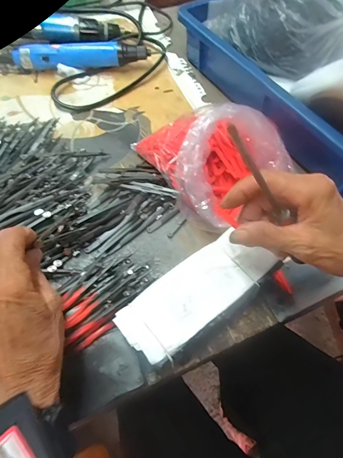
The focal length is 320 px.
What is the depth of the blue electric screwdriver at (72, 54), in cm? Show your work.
Edges: (12, 58), (148, 53)
True size across the view ≈ 21.3 cm
Size in the image = √((148 - 12)² + (58 - 53)²) = 136 px
Depth = focal length × true size / size in the image = 320 × 21.3 / 136 = 50.1 cm
